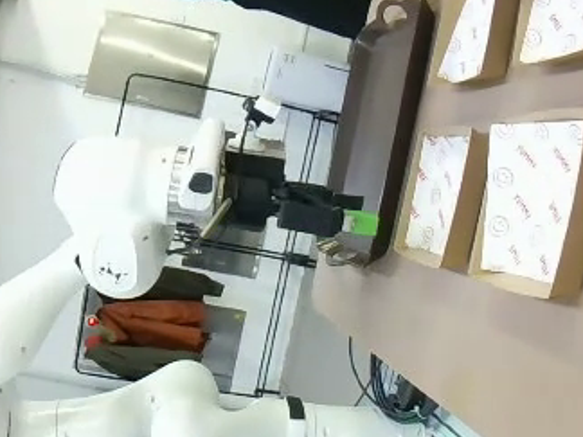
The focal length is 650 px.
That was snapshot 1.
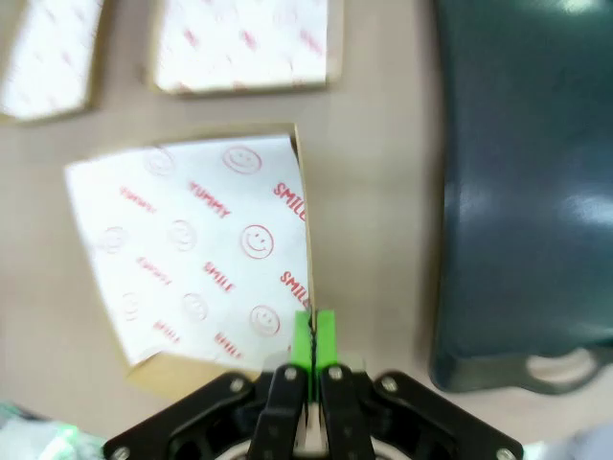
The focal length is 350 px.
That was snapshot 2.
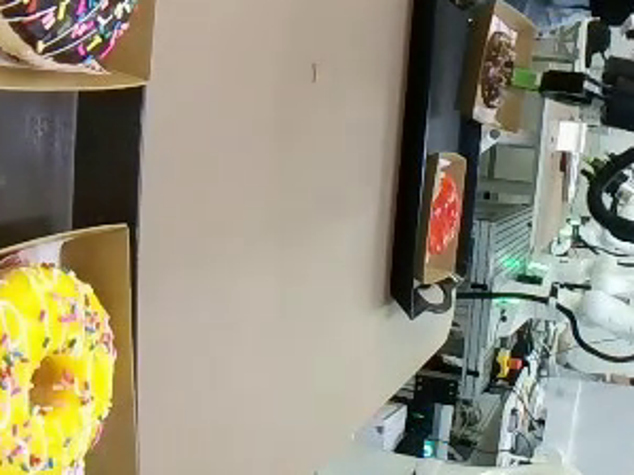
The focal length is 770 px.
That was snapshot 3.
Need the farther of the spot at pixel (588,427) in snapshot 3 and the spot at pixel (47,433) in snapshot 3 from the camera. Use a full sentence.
Comparing the spot at pixel (588,427) in snapshot 3 with the spot at pixel (47,433) in snapshot 3, the object at greater depth is the spot at pixel (588,427) in snapshot 3.

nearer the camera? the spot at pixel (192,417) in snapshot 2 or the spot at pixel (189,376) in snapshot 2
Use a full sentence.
Out of the spot at pixel (192,417) in snapshot 2 and the spot at pixel (189,376) in snapshot 2, closest to the camera is the spot at pixel (192,417) in snapshot 2.

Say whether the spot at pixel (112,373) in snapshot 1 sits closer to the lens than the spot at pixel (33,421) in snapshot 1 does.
no

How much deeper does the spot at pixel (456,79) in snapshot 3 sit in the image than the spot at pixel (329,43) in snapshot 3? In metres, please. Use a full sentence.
Relative to the spot at pixel (329,43) in snapshot 3, the spot at pixel (456,79) in snapshot 3 is further back by 0.28m.

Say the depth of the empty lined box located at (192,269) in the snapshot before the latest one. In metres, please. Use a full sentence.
From where the picture was taken, the empty lined box located at (192,269) in the snapshot before the latest one is about 0.16m away.

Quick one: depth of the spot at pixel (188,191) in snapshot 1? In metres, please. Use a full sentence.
Along the camera's viewing axis, the spot at pixel (188,191) in snapshot 1 is 0.64m out.

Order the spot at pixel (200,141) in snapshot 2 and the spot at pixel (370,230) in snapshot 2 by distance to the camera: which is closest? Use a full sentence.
The spot at pixel (200,141) in snapshot 2 and the spot at pixel (370,230) in snapshot 2 differ in depth, and the closer of them is the spot at pixel (200,141) in snapshot 2.

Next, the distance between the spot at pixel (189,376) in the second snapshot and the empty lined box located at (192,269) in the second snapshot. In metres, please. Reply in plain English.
Straight-line distance, the spot at pixel (189,376) in the second snapshot to the empty lined box located at (192,269) in the second snapshot: 0.06m.

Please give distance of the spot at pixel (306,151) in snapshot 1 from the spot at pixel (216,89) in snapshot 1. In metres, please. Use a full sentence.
The distance of the spot at pixel (306,151) in snapshot 1 from the spot at pixel (216,89) in snapshot 1 is about 0.77m.

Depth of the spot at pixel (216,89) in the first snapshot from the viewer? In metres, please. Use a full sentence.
Looking through the camera, the spot at pixel (216,89) in the first snapshot is about 4.44m away.

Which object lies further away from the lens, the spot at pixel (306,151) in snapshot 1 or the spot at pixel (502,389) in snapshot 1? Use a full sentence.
Of the two, the spot at pixel (306,151) in snapshot 1 and the spot at pixel (502,389) in snapshot 1, the farther is the spot at pixel (306,151) in snapshot 1.

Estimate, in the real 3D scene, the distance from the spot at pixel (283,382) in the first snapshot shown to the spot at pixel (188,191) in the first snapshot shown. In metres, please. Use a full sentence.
Measured point to point, the spot at pixel (283,382) in the first snapshot shown and the spot at pixel (188,191) in the first snapshot shown are 3.92m apart.

